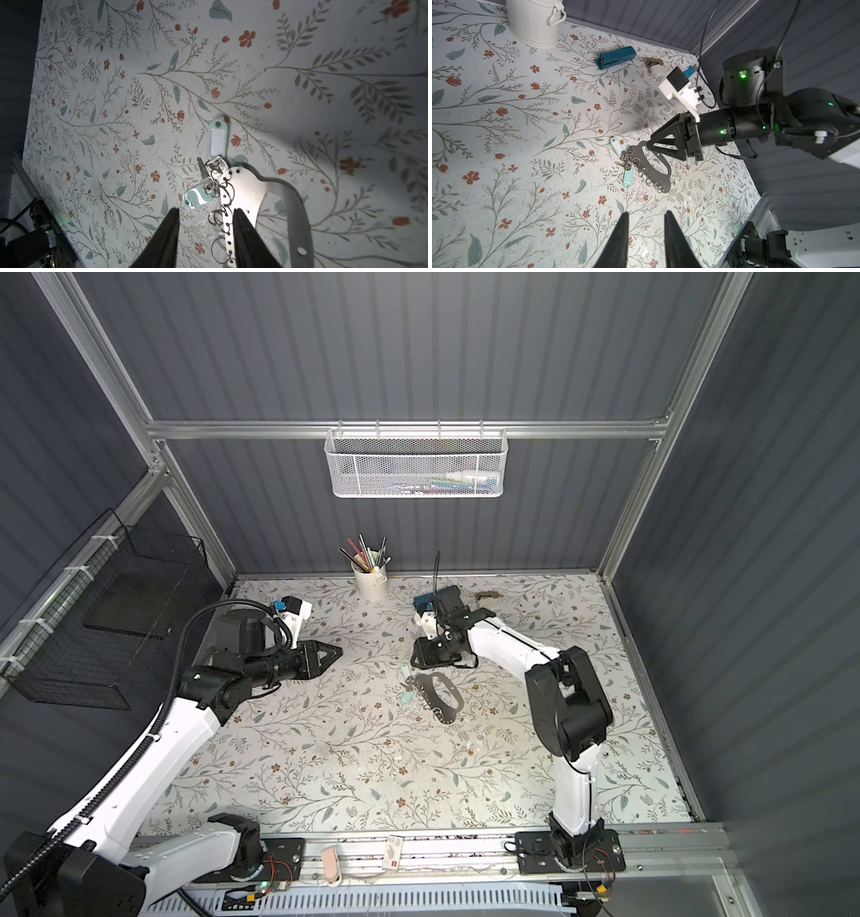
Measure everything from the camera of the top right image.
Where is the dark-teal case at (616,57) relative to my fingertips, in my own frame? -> left: 78 millimetres; up: 78 millimetres; forward: 405 millimetres
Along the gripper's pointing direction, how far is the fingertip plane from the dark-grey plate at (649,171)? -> around 247 millimetres
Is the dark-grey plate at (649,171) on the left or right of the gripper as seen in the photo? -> right
